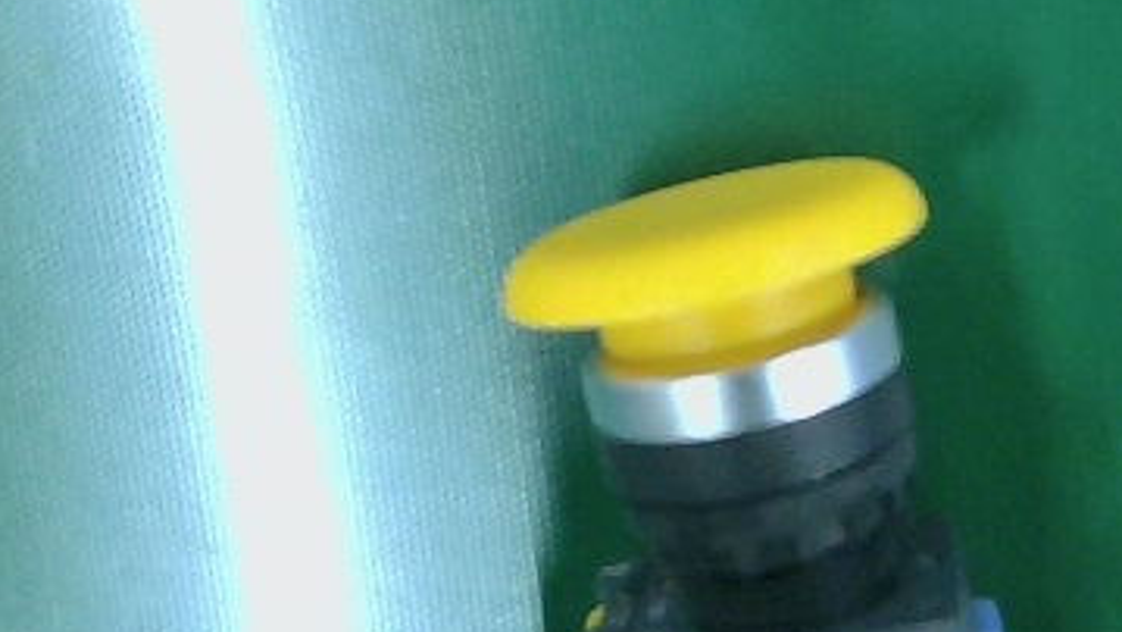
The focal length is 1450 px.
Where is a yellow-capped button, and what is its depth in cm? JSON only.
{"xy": [726, 270], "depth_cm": 13.0}
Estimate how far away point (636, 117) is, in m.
0.15
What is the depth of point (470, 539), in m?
0.16
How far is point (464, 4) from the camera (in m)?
0.15
